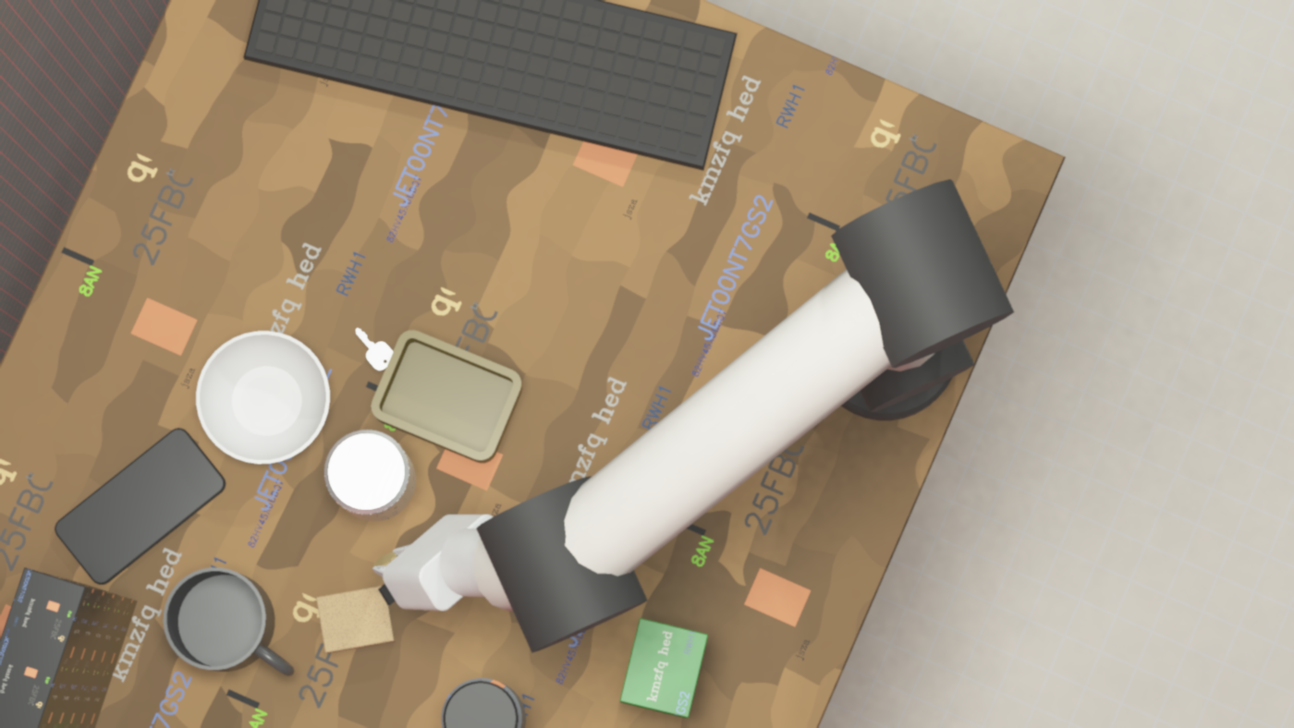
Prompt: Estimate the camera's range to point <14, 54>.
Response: 3.05 meters

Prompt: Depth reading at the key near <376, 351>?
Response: 3.07 meters

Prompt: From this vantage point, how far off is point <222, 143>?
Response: 3.09 meters

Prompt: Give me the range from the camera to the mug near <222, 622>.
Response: 3.04 meters

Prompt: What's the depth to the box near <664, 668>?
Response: 2.92 meters

